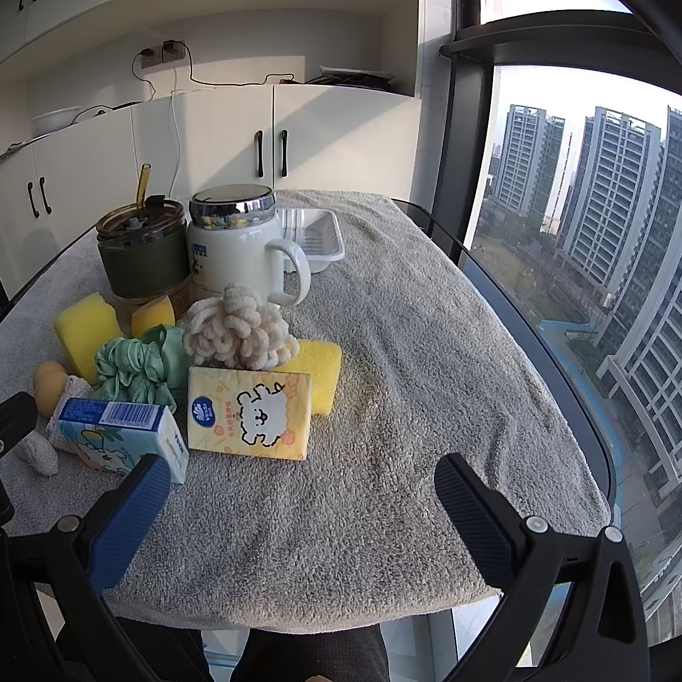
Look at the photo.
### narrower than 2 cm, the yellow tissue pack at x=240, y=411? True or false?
false

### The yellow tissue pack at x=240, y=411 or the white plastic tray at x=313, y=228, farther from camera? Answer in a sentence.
Of the yellow tissue pack at x=240, y=411 and the white plastic tray at x=313, y=228, the one farther from the camera is the white plastic tray.

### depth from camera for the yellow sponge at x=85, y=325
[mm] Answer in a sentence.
From where the picture was taken, the yellow sponge at x=85, y=325 is about 211 mm away.

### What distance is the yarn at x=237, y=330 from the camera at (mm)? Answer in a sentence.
The range from the camera to the yarn at x=237, y=330 is 166 mm.

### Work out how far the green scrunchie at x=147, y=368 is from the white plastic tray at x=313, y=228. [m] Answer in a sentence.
The estimated distance from the white plastic tray at x=313, y=228 to the green scrunchie at x=147, y=368 is 0.381 m.

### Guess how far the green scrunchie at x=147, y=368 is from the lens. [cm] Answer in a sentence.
In this image, the depth of the green scrunchie at x=147, y=368 is roughly 19.2 cm.

